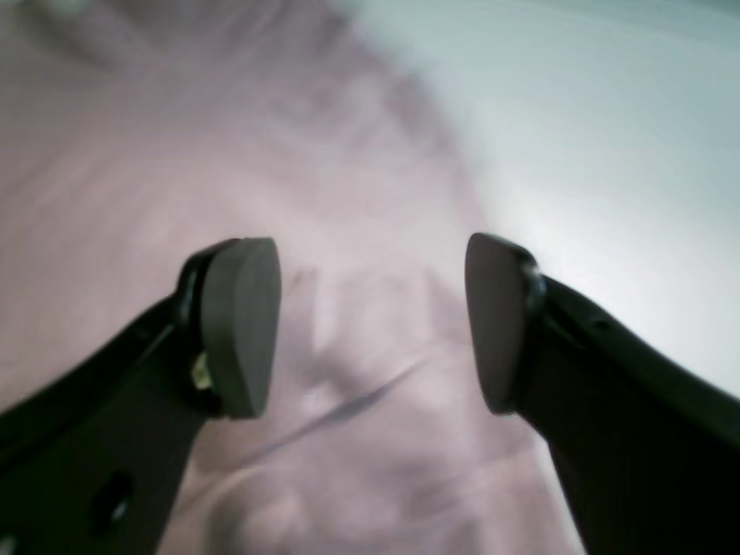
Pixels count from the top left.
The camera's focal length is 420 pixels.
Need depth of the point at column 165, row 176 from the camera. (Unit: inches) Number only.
9.8

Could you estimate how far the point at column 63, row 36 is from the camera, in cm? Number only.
27.5

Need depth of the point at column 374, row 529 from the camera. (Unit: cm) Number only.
18.4

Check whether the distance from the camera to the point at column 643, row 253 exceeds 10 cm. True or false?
True.

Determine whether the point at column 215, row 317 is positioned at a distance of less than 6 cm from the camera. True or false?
False.

